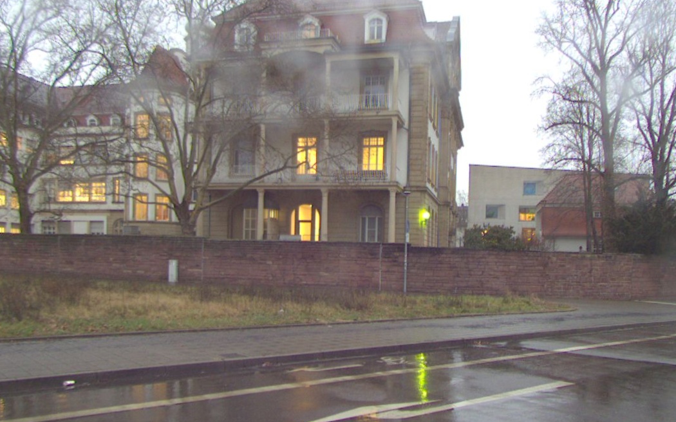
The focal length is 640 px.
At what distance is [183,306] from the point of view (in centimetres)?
1552

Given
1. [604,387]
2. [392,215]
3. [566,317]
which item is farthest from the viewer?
[392,215]

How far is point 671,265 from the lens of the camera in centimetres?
3378

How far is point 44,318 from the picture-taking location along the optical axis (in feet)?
39.4

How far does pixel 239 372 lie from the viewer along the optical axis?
9.05 meters

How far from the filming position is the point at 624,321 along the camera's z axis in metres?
18.7

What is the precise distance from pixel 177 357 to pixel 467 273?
22.9 metres

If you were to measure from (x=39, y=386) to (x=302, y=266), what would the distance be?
935 inches

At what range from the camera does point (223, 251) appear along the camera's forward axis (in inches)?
1273

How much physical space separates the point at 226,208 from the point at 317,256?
1690 cm

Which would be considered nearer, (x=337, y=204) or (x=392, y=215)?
(x=392, y=215)

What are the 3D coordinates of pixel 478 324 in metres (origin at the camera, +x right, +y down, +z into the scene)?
(3.55, 2.76, 16.06)

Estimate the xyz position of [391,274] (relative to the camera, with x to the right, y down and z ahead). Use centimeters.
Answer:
(256, 293, 3063)

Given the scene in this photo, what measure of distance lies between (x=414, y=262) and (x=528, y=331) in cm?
1541

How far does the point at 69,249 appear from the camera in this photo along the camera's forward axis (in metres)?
35.0

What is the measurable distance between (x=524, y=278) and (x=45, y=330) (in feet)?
80.3

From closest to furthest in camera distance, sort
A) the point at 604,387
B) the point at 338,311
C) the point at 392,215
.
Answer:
1. the point at 604,387
2. the point at 338,311
3. the point at 392,215

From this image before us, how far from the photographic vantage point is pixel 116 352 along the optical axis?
9.58 metres

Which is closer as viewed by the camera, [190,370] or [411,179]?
[190,370]

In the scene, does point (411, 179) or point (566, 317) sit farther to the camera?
point (411, 179)

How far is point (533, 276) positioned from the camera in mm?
30959

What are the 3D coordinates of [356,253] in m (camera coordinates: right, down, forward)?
(0.88, 1.99, 30.86)

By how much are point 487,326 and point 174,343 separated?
26.9 ft
